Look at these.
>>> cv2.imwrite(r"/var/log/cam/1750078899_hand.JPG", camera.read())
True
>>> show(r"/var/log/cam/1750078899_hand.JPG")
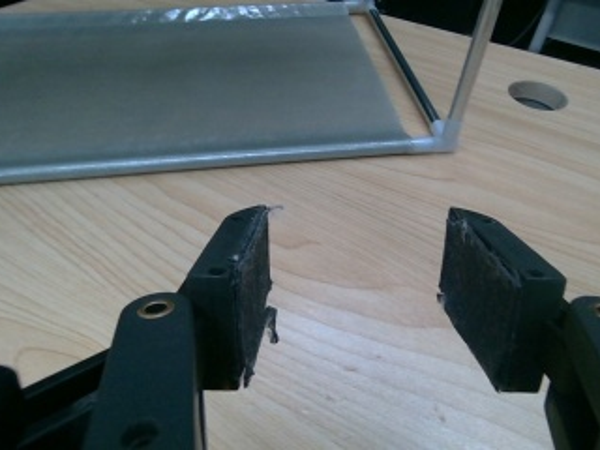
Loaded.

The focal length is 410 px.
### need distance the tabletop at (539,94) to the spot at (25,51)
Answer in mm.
~473 millimeters

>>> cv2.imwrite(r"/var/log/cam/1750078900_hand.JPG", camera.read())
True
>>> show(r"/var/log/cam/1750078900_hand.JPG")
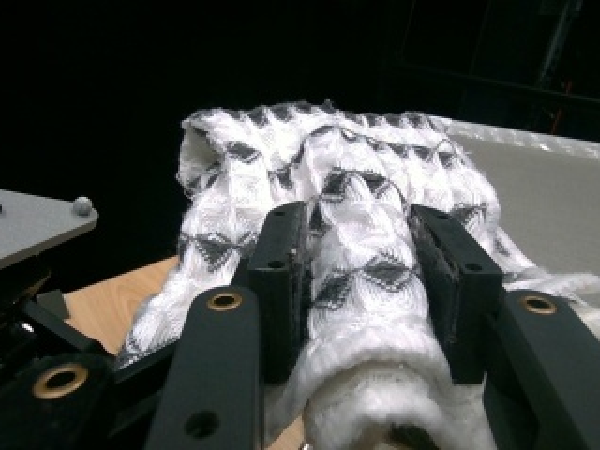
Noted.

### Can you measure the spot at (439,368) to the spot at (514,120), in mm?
~1814 millimeters

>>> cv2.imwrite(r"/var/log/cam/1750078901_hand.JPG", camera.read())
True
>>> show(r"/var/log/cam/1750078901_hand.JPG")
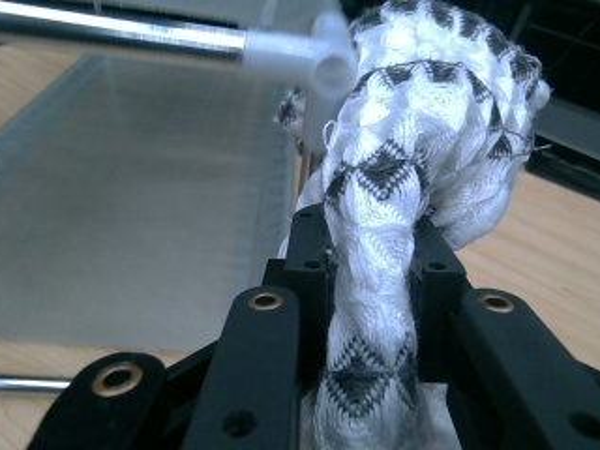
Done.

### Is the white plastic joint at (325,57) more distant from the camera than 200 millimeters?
No

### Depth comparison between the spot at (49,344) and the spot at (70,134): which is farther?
The spot at (70,134)

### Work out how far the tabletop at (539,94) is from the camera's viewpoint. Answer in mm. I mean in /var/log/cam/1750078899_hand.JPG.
~341 millimeters

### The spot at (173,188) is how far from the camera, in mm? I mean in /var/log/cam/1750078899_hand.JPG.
~265 millimeters

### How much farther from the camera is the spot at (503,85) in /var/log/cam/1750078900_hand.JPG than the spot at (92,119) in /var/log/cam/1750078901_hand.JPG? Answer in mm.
717 millimeters

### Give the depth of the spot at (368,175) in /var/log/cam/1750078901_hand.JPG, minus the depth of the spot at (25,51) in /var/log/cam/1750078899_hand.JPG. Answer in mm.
-314 millimeters

